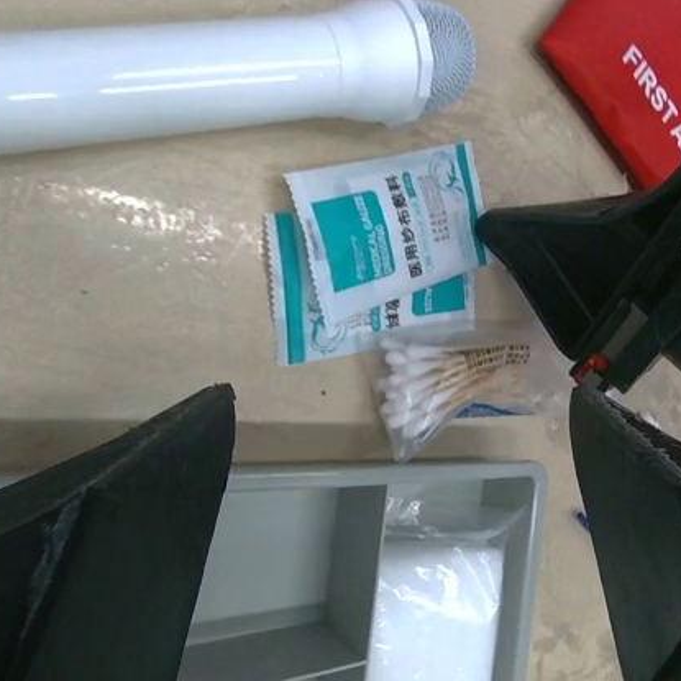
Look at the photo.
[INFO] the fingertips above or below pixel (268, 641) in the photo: above
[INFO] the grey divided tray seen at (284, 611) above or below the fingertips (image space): below
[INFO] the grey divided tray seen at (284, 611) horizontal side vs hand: left
